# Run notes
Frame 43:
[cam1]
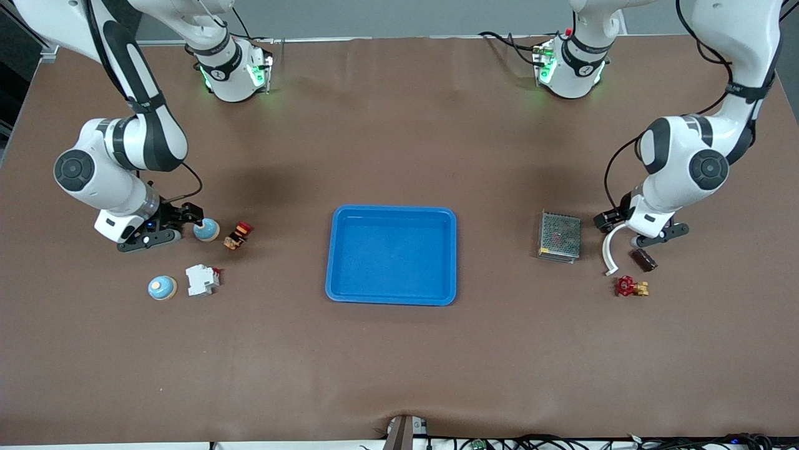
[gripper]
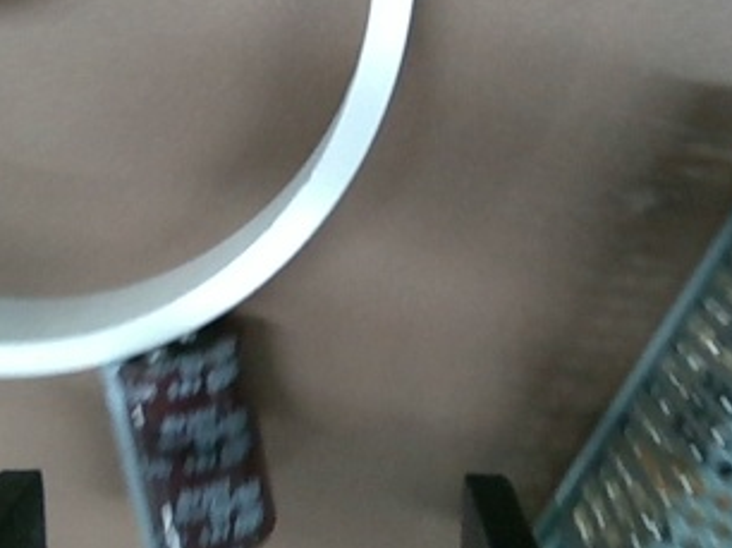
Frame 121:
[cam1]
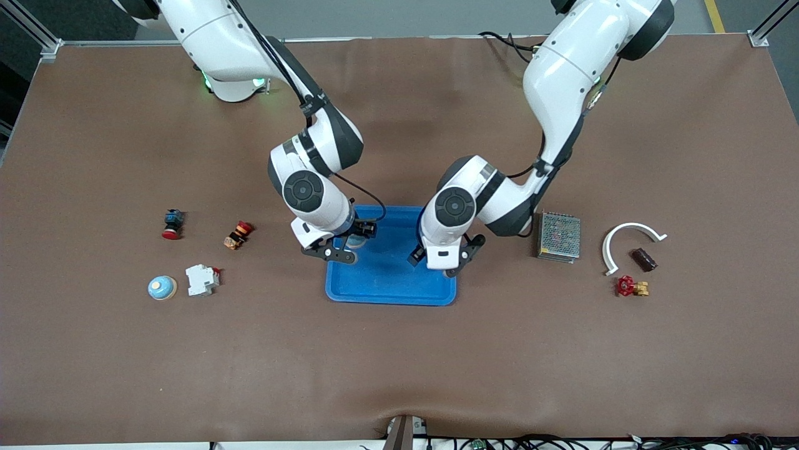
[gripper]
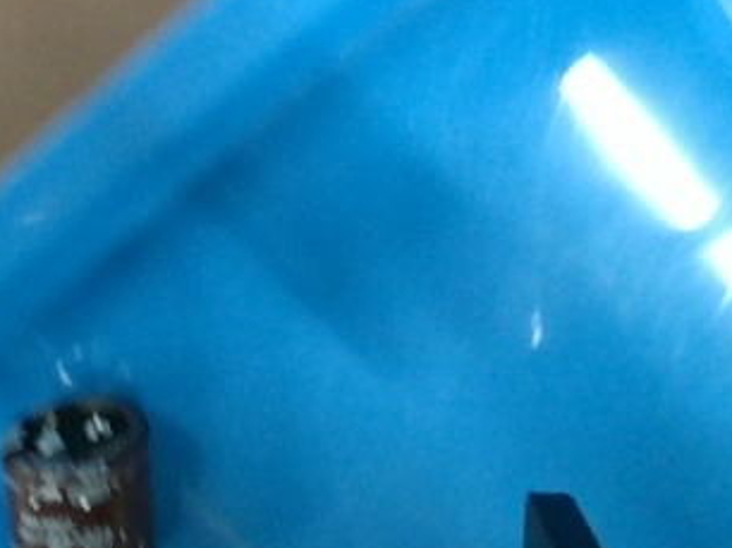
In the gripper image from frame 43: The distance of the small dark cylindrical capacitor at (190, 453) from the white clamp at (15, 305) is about five centimetres.
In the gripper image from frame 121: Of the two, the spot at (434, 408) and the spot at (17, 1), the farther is the spot at (434, 408).
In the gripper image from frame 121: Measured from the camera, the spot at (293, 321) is twenty centimetres away.
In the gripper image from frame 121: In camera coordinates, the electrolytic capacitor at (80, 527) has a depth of eighteen centimetres.
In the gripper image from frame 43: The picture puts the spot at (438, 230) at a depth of twenty centimetres.
